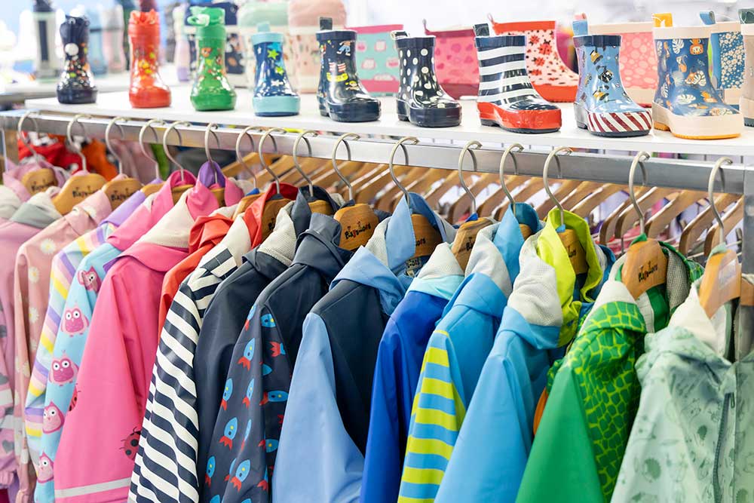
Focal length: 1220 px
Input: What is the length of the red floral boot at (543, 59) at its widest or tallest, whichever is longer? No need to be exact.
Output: That's around 0.2 meters.
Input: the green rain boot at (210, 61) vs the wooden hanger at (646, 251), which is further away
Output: The more distant is the green rain boot.
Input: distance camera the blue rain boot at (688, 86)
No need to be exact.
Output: It's about 1.5 meters away.
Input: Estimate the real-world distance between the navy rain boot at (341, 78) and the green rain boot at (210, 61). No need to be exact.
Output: Roughly 0.3 meters.
